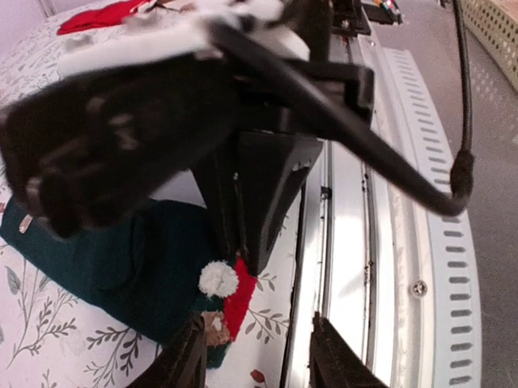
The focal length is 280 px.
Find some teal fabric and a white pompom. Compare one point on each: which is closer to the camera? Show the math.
Teal fabric: at (135, 268), depth ≈ 14.8 cm
White pompom: at (218, 279), depth ≈ 12.6 cm
Comparison: 12.6 < 14.8
Answer: white pompom
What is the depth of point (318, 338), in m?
0.08
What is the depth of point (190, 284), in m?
0.14
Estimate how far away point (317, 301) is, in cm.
14.7
